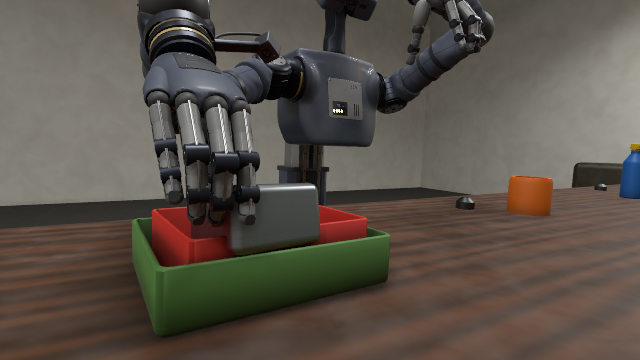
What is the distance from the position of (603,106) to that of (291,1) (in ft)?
20.43

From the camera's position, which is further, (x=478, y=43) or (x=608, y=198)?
(x=608, y=198)

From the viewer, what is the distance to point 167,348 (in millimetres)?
223

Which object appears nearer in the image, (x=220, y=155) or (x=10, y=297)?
(x=220, y=155)

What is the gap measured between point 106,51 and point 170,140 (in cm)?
639.8

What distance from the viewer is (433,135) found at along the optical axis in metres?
9.27

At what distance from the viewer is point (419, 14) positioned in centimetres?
61.5

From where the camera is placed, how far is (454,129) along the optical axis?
343.29 inches

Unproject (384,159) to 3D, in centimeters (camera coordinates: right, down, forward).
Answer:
(167.4, -53.2, 882.0)

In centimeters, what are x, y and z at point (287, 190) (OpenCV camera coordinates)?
(-2.8, 0.9, 28.8)

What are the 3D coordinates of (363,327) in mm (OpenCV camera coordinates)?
(33, 112, 258)

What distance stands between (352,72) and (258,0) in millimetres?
6566

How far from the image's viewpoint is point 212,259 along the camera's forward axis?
0.834ft

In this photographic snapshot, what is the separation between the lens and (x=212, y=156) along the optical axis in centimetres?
23.8

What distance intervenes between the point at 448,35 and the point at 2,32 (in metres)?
6.28

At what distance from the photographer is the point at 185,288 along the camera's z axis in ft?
0.77

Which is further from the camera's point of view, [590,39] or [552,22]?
[552,22]

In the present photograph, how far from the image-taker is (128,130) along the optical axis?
5.63 m

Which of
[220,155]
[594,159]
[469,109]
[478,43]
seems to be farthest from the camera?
[469,109]

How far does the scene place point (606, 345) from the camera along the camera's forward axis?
24.6 centimetres

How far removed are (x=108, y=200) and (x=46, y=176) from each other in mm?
884

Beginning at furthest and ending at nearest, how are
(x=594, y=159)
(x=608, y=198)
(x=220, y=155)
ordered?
(x=594, y=159) > (x=608, y=198) > (x=220, y=155)

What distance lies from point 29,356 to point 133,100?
20.723 ft
